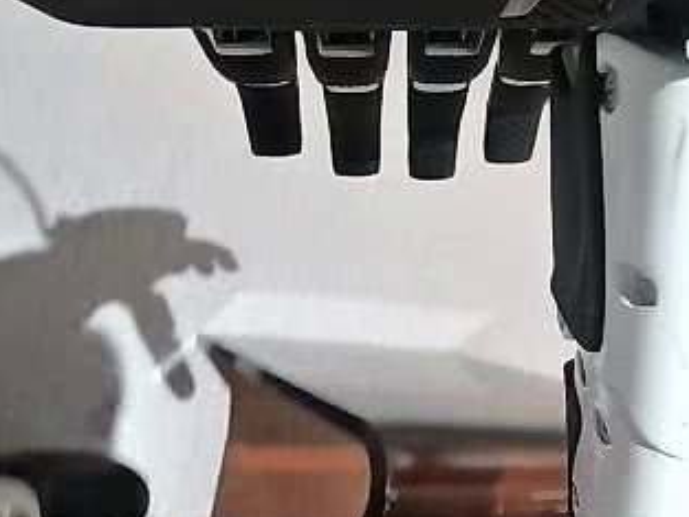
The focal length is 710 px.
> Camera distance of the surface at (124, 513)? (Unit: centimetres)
55.9 cm
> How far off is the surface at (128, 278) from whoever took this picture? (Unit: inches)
24.0 in
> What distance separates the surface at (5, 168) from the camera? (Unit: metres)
0.585 m
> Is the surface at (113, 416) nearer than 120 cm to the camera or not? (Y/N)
Y
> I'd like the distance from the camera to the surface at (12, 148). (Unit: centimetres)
58.9 cm
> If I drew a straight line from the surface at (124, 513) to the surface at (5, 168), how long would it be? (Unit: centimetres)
28.4 cm
